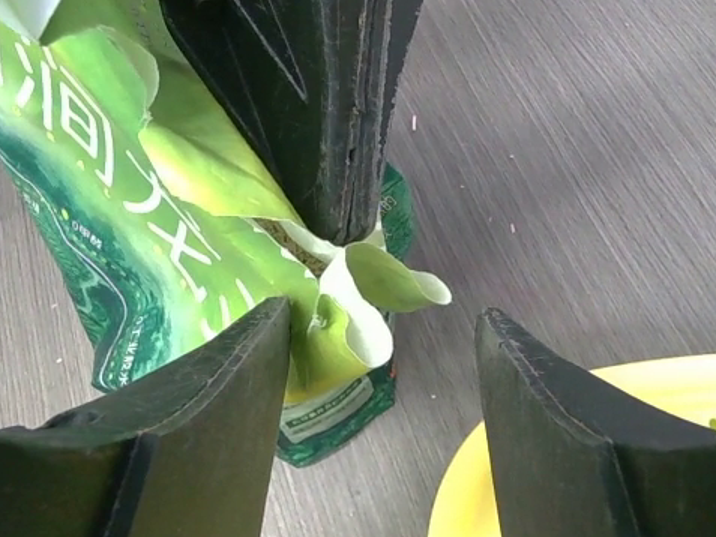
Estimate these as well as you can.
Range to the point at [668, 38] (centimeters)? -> approximately 36.3 cm
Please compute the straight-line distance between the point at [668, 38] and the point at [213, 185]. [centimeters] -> approximately 35.2 cm
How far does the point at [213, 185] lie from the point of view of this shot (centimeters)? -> approximately 13.7 cm
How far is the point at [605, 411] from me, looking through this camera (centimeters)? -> approximately 8.0 cm
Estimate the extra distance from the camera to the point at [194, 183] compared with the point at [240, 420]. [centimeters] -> approximately 2.9 cm
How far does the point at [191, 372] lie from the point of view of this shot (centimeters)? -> approximately 10.0 cm
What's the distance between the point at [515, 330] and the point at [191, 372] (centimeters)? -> approximately 6.5 cm
